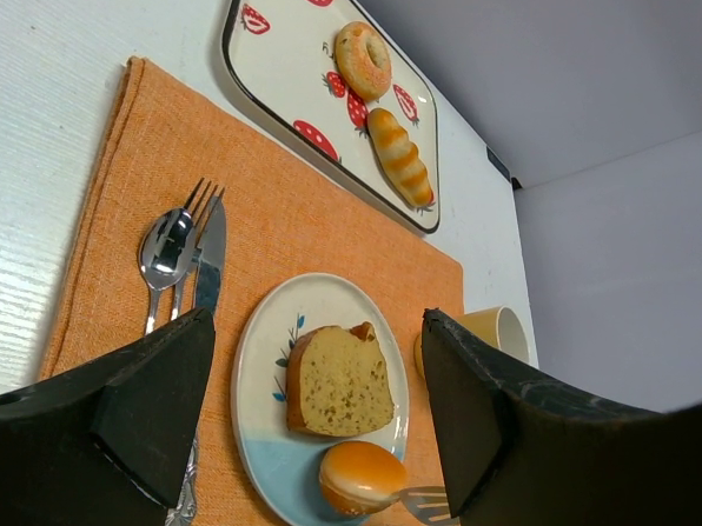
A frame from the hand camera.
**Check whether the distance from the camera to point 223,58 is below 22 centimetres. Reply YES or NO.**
NO.

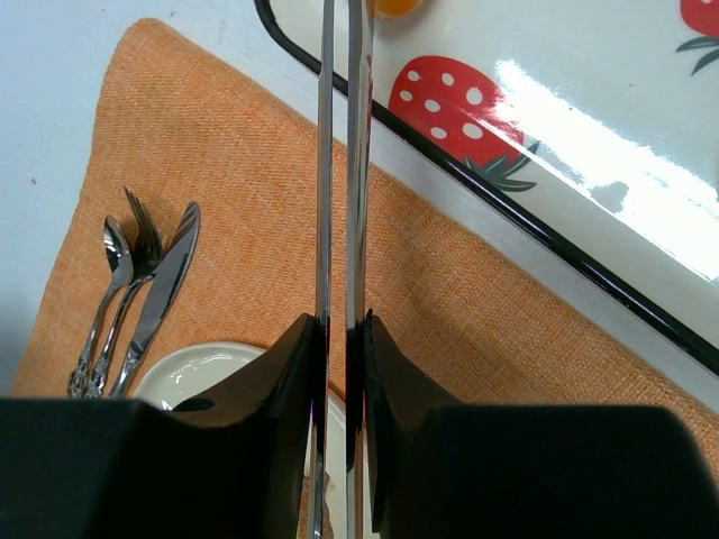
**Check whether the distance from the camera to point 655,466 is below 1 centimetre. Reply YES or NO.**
NO.

